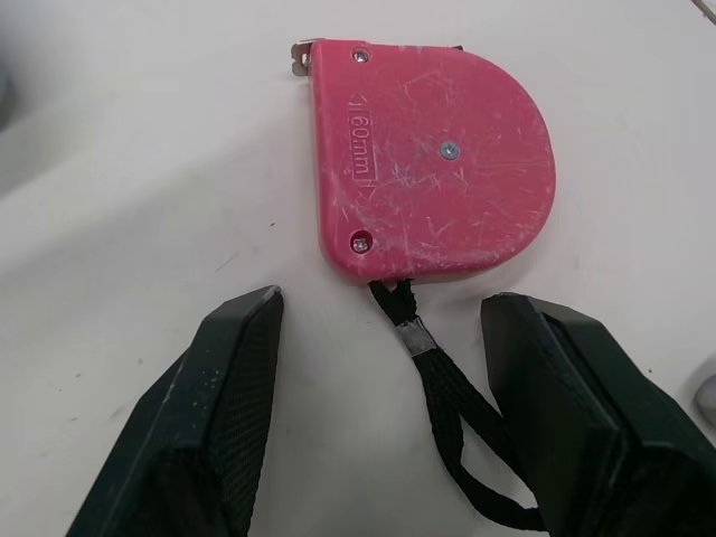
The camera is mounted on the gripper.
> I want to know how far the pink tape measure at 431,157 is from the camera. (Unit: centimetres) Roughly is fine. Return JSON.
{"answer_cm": 10}
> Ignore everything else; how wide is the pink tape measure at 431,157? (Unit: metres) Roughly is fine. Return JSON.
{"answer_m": 0.06}
